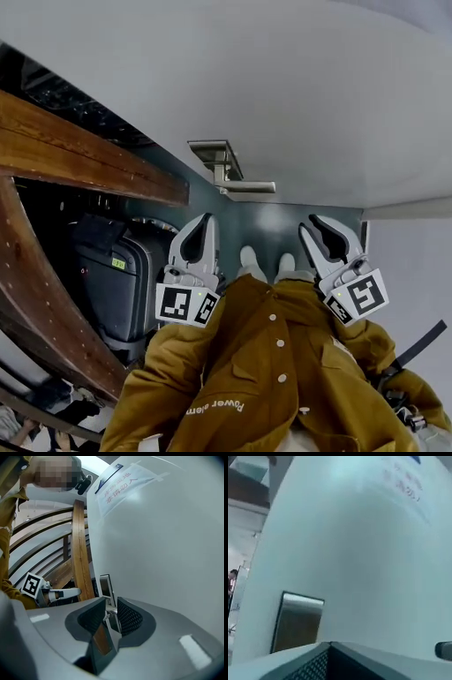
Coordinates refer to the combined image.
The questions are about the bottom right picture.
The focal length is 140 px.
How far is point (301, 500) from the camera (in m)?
0.234
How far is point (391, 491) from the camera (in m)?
0.316
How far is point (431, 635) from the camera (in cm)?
31.8
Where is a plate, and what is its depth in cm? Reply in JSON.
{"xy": [298, 623], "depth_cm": 20.7}
